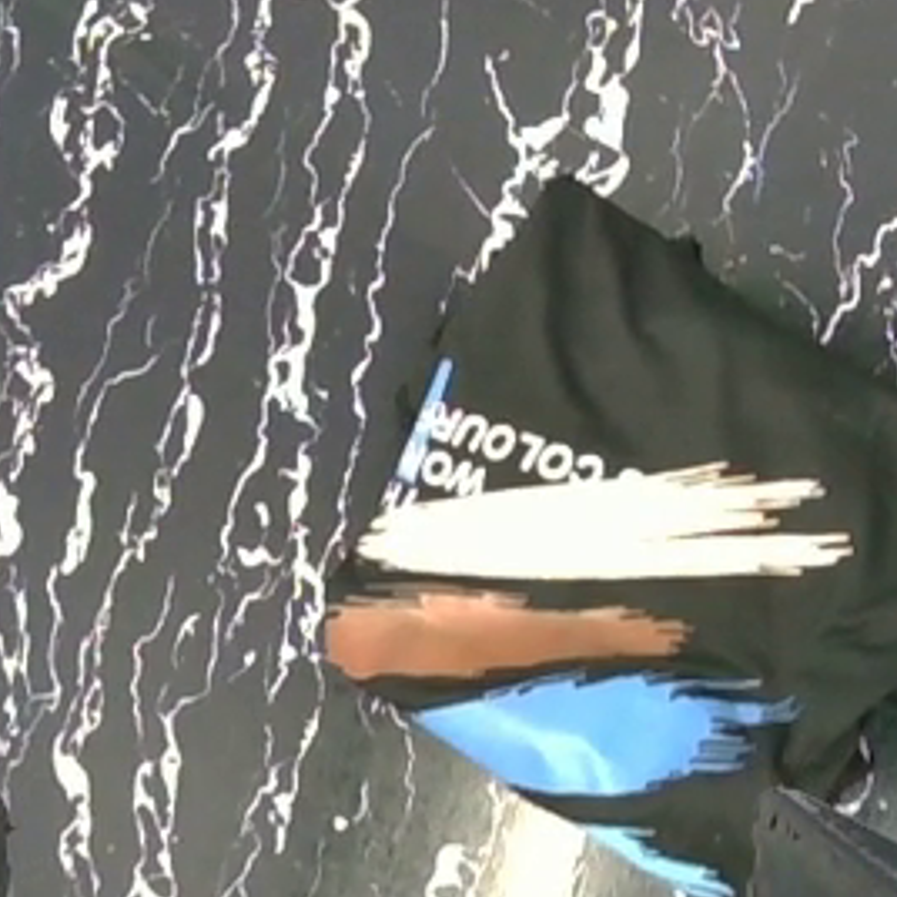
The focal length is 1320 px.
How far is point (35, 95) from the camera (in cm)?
70.7
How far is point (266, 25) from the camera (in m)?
0.639
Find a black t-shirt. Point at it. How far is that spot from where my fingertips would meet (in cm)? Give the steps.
Where the fingertips would meet: pixel (369, 815), depth ≈ 14.9 cm
Black t-shirt: pixel (664, 547), depth ≈ 48.9 cm
Forward = object depth - fingertip depth = 48.9 - 14.9 = 34.0 cm
Right of the fingertips ≈ 10.6 cm
Down from the fingertips ≈ -5.5 cm
Total distance = √(forward² + right² + down²) = √(34.0² + 10.6² + (-5.5)²) = 36.0 cm
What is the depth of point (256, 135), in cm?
63.7
